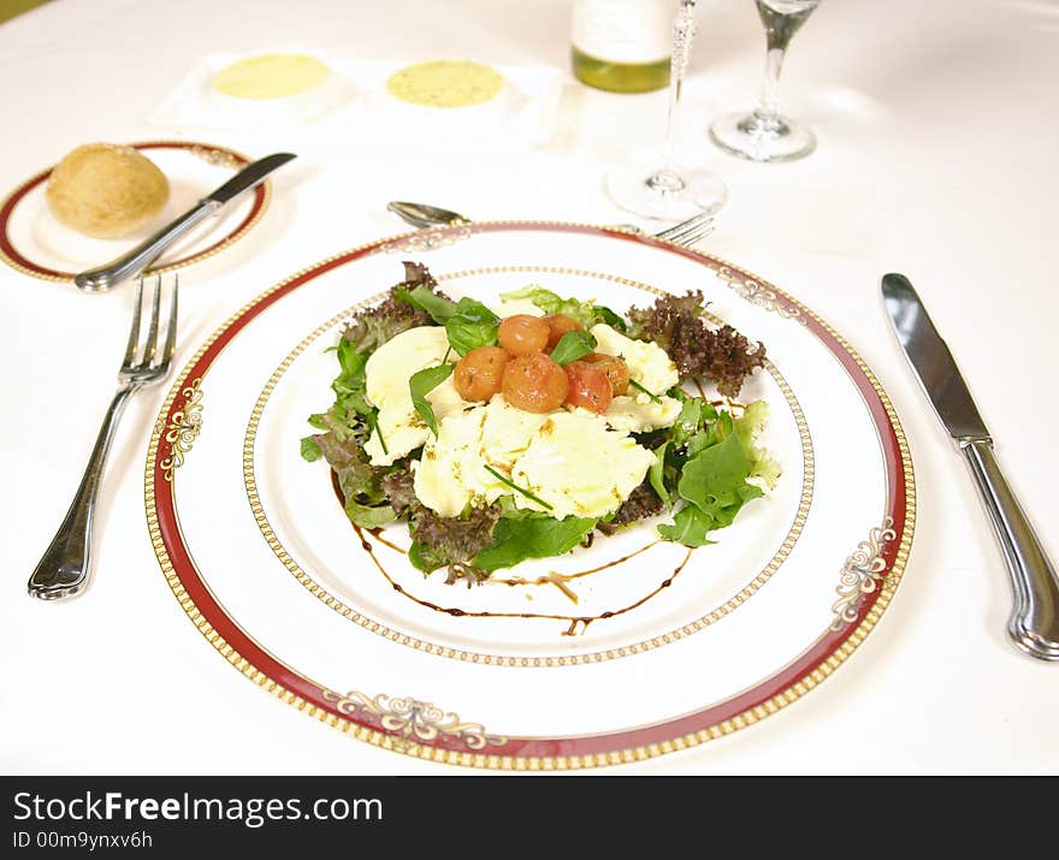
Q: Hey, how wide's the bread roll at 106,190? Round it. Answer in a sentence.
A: The true width of the bread roll at 106,190 is 0.07 m.
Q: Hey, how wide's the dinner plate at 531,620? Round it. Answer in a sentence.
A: The true width of the dinner plate at 531,620 is 0.33 m.
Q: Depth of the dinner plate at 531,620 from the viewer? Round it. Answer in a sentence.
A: From where the picture was taken, the dinner plate at 531,620 is about 0.60 m away.
